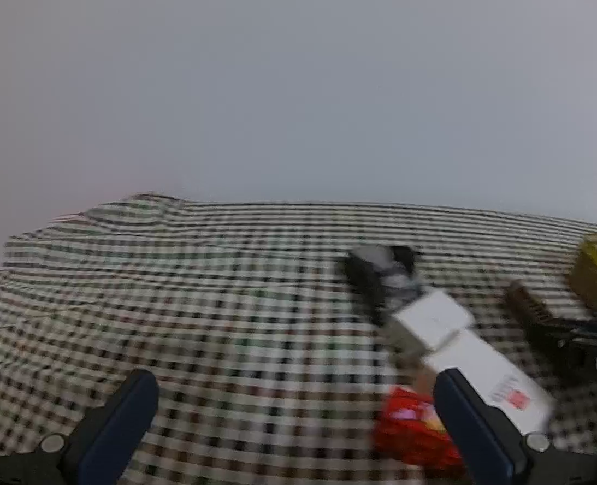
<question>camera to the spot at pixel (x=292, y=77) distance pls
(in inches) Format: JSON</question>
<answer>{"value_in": 12.9}</answer>
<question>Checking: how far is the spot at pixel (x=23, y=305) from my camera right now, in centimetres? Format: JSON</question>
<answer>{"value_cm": 22.6}</answer>
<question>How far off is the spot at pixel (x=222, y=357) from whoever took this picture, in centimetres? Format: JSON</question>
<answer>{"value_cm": 19.3}</answer>
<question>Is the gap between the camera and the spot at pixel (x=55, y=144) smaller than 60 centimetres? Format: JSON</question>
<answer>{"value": true}</answer>
